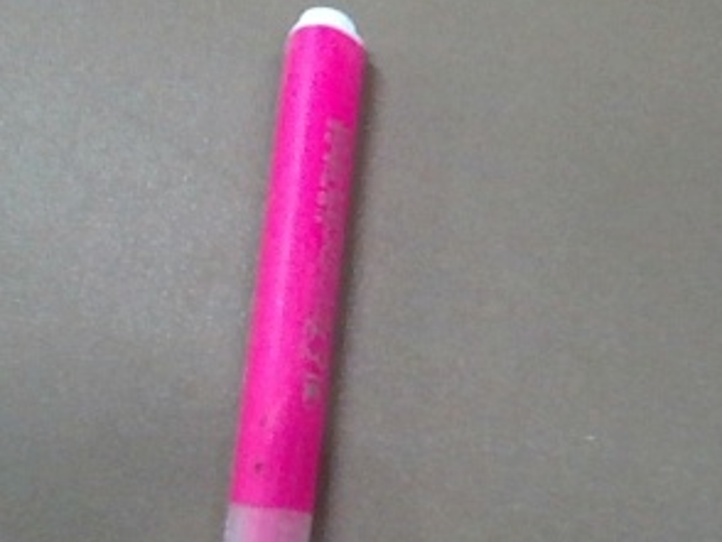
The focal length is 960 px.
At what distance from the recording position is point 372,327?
0.593ft

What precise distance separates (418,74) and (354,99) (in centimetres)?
1.5

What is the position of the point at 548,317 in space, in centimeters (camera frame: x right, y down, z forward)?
(3.4, 0.9, 17.6)

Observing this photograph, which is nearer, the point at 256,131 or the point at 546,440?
the point at 546,440

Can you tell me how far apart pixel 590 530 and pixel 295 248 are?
0.072 meters

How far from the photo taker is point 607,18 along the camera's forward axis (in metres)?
0.193

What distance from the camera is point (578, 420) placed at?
0.169 m

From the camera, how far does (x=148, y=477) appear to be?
0.178 metres

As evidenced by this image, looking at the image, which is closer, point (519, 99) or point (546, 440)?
point (546, 440)

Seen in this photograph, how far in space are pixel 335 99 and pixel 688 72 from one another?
0.066m

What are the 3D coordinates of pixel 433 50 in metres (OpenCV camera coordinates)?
(0.014, -0.044, 0.196)

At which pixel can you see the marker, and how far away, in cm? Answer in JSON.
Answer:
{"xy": [300, 376], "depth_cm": 17.0}

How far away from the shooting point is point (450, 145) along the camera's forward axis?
0.621 ft

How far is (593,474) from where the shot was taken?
0.166 meters

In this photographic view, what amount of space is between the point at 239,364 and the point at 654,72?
0.096 metres

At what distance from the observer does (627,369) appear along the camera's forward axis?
17.1 cm

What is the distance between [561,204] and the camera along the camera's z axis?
0.182 meters
